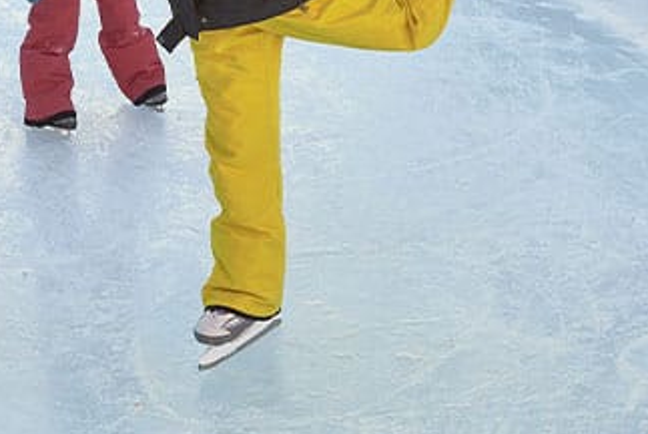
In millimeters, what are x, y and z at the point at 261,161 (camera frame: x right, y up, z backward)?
(-146, 129, -3832)

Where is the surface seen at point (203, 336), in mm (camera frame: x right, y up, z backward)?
(-283, -279, -3857)

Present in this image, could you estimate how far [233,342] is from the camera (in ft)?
12.6

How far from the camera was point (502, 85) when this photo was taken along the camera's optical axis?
5.69m

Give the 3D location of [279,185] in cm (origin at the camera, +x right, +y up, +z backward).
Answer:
(-11, 7, -391)

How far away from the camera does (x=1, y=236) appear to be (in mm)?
4572

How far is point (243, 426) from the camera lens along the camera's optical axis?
359 cm

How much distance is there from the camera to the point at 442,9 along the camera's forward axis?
3.95m

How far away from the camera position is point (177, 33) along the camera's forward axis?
12.5ft

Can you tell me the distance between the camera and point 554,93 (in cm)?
561

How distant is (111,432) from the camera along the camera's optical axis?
357 centimetres

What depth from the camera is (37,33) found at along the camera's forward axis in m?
5.27
